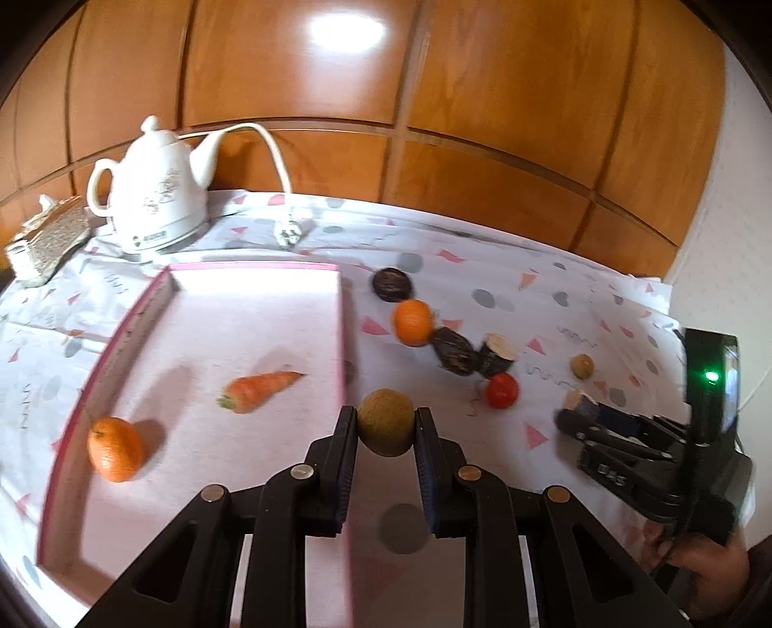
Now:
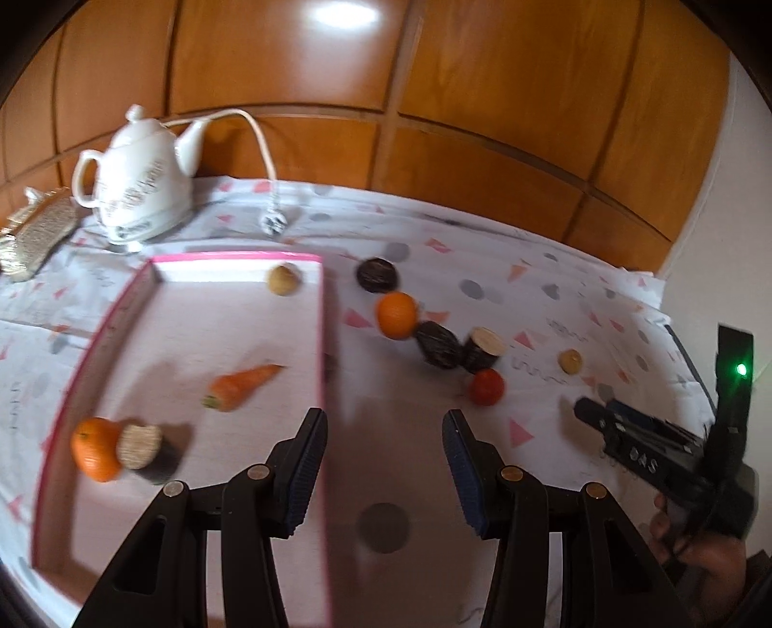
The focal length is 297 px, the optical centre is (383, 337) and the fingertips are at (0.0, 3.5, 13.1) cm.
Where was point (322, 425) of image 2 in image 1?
[355, 424]
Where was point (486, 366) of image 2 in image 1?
[501, 371]
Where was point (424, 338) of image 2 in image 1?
[440, 344]
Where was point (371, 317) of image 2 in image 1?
[387, 325]
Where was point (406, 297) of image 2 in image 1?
[421, 305]
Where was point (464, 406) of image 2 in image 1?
[480, 410]
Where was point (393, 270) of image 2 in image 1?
[407, 280]
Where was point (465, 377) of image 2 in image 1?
[480, 382]
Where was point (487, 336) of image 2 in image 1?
[500, 342]
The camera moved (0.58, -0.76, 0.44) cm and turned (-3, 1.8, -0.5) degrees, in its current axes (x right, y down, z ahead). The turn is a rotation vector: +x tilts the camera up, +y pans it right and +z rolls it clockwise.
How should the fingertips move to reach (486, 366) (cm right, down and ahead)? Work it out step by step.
Match in image 1: (501, 371)
Lens distortion: small
Corrected for the turn = (501, 371) rotated by (3, -1.8, 0.5) degrees = (490, 356)
Parallax in y = 356 - 366 = -10 px
Pixels from centre = 356 - 337 = 19 px
Depth = (focal length * move down - pixels from centre * move ahead) / parallax = (297 * (-0.76) - 19 * 0.44) / (-10) = (-225.72 - 8.36) / (-10) = -234.08 / (-10) = 23.4 cm
Right of the camera: about 8.5 cm
Down from the camera: about 2.4 cm
From the fingertips = (right, down, depth) - fingertips = (8.5, 2.4, 23.4) - (0.0, 3.5, 13.1) = (8.5, -1.1, 10.3) cm
Between the fingers? no
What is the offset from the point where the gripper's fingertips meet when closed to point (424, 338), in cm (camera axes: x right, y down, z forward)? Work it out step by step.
Match in image 1: (440, 344)
Lens distortion: small
Corrected for the turn = (440, 344) rotated by (3, -1.8, 0.5) degrees = (430, 329)
Parallax in y = 329 - 338 = -9 px, too small to triangulate
Depth: about 22.6 cm
Right of the camera = (x - centre x) * depth / focal length = (424 - 383) * 22.6 / 297 = 3.1 cm
Down from the camera = (y - centre y) * depth / focal length = (338 - 337) * 22.6 / 297 = 0.1 cm
From the fingertips = (right, down, depth) - fingertips = (3.1, 0.1, 22.6) - (0.0, 3.5, 13.1) = (3.1, -3.4, 9.5) cm
Between the fingers? no
